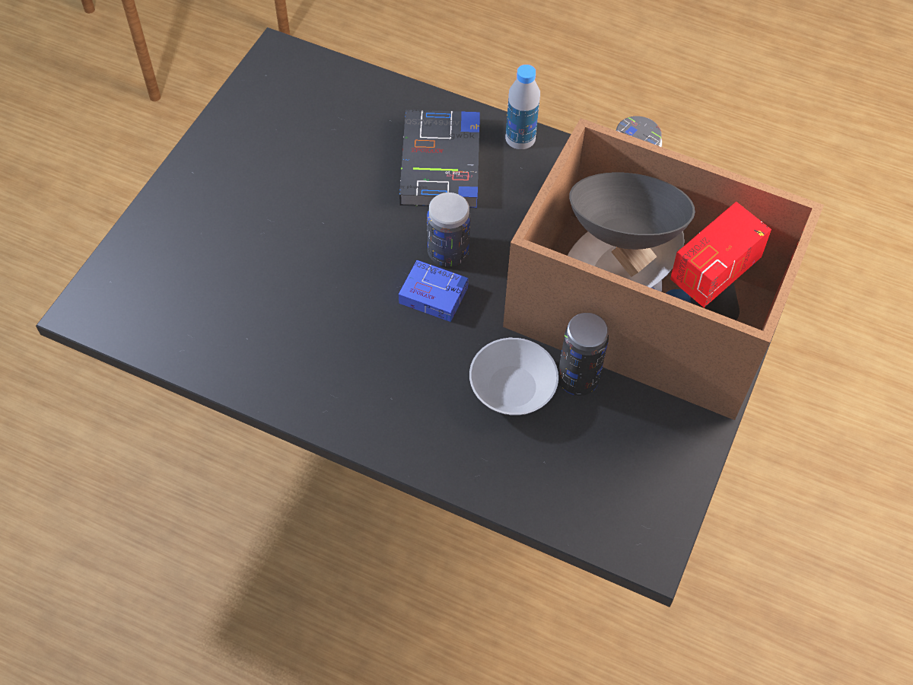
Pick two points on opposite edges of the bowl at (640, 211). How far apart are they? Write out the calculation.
Real size ~ 17.6 cm
Edge pixels: (571, 204), (692, 218)
Size in pixels = sqrt((692 - 571)**2 + (218 - 204)**2) = 122 px
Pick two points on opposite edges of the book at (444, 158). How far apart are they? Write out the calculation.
Real size ~ 12.7 cm
Edge pixels: (403, 157), (478, 159)
Size in pixels = sqrt((478 - 403)**2 + (159 - 157)**2) = 75 px
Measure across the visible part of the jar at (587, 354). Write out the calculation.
Real size ~ 6.2 cm
Edge pixels: (562, 349), (604, 358)
Size in pixels = sqrt((604 - 562)**2 + (358 - 349)**2) = 43 px
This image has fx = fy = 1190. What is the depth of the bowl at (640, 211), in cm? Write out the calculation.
Distance from the camera = focal length * real size / size in pixels = 1190 * 17.6 / 122 = 171.7 cm
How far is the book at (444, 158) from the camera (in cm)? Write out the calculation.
Distance from the camera = focal length * real size / size in pixels = 1190 * 12.7 / 75 = 201.5 cm
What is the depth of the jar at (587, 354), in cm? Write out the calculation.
Distance from the camera = focal length * real size / size in pixels = 1190 * 6.2 / 43 = 171.6 cm
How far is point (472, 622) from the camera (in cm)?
230.9
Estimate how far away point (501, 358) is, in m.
1.818
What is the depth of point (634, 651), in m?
2.284
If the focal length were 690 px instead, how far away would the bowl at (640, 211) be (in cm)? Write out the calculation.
Distance from the camera = focal length * real size / size in pixels = 690 * 17.6 / 122 = 99.5 cm
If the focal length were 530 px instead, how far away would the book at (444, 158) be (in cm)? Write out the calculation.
Distance from the camera = focal length * real size / size in pixels = 530 * 12.7 / 75 = 89.7 cm
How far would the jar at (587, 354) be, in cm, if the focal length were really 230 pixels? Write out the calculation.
Distance from the camera = focal length * real size / size in pixels = 230 * 6.2 / 43 = 33.2 cm
